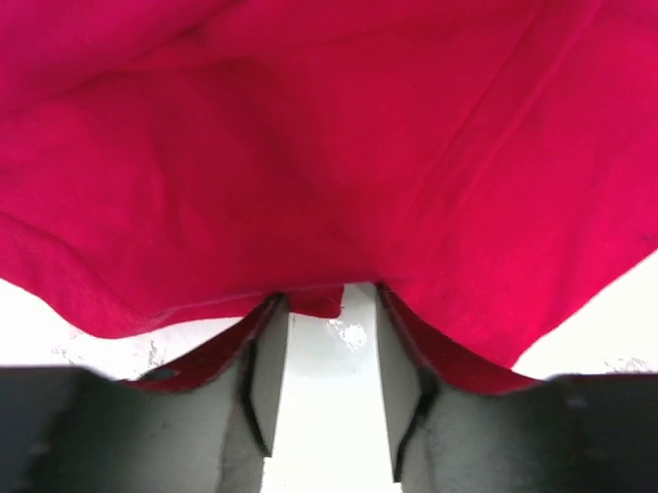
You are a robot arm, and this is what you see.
- the spot at pixel 190,61 camera distance (inches): 5.0
- estimated depth of the spot at pixel 224,82 (inches): 5.1
- range offset the spot at pixel 285,412 behind the spot at pixel 438,78 (inches): 1.5
- lens-to-spot at pixel 165,160 distance (inches): 5.4
- true distance the spot at pixel 165,160 to the spot at pixel 285,412 (inches): 4.4
- the spot at pixel 305,69 depth estimate (inches): 5.1
- viewer distance to the spot at pixel 193,122 (inches): 5.2
